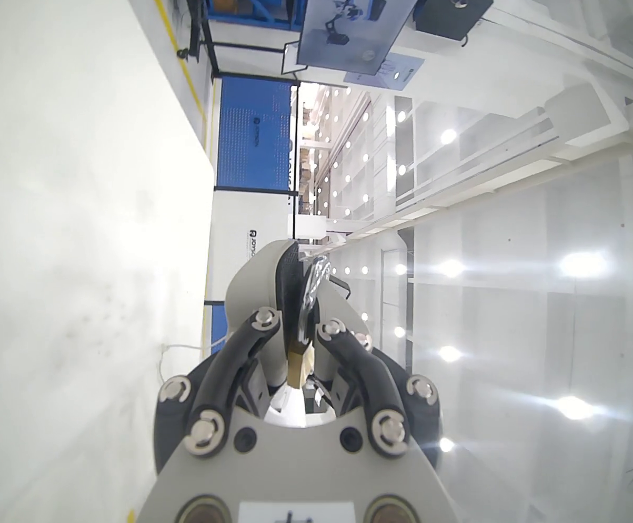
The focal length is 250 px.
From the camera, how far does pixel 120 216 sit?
9.77 inches

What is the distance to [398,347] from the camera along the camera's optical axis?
5.037 m

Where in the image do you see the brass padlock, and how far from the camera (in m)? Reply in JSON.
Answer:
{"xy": [296, 369], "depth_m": 0.114}

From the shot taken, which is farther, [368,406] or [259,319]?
[259,319]

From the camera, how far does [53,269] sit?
16.6cm

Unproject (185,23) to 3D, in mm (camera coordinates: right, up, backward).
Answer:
(-1153, 2101, -2050)

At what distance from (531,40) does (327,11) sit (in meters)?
2.531

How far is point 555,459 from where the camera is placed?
117.92 inches

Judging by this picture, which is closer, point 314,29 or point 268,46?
point 314,29

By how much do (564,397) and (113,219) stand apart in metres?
4.724

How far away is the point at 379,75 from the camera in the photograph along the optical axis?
10.126ft

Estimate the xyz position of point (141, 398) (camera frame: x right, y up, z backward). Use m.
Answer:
(-0.238, -0.186, -0.317)

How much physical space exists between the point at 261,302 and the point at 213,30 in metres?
3.624

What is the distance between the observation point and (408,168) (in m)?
4.827

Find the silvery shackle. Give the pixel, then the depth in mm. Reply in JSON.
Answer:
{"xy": [314, 283], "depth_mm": 115}

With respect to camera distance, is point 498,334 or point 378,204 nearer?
point 498,334

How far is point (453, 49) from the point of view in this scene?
9.017ft

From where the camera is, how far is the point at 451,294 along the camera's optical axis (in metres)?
4.238

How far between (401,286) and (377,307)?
828mm
